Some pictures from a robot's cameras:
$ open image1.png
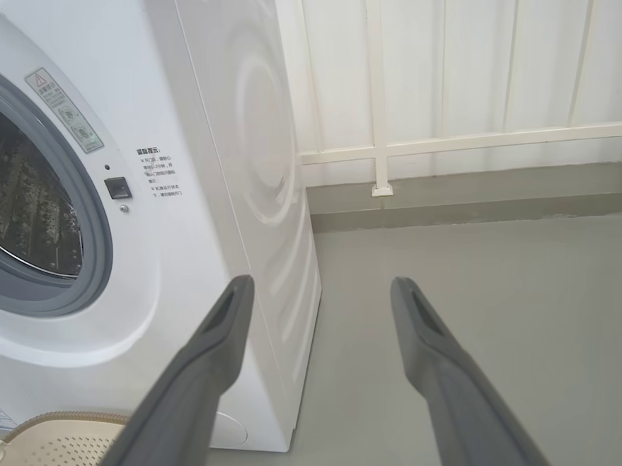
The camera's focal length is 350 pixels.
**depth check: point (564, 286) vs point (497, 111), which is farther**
Point (497, 111) is more distant.

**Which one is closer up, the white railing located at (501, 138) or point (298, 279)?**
The nearer one is point (298, 279).

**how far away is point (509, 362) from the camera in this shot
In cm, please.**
It's 62.3 cm away.

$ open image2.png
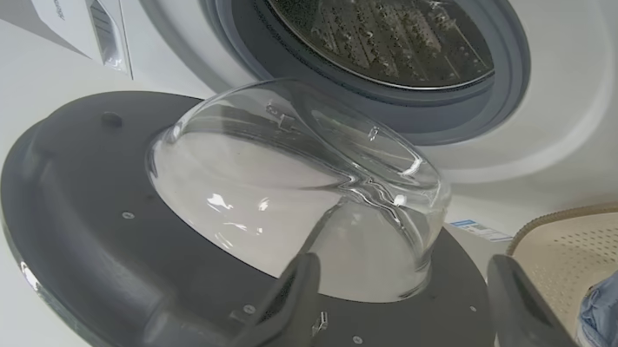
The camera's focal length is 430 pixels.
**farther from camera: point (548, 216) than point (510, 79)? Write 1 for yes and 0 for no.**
1

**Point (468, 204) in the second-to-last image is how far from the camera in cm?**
Looks like 106.1 cm.

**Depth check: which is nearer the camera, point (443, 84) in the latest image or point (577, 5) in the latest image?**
Closer: point (577, 5) in the latest image

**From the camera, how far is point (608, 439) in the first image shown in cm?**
48.1 cm, roughly.

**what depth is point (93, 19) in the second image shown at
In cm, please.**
About 55.2 cm from the camera.

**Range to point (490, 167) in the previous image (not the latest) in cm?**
Roughly 118.7 cm from the viewpoint.

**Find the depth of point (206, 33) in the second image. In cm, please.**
It's 50.0 cm away.

